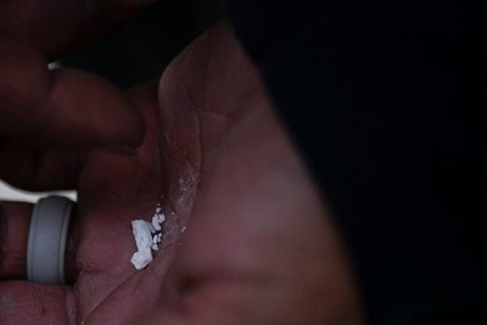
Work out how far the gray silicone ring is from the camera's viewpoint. 37.7cm
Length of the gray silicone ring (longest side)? 2.2cm
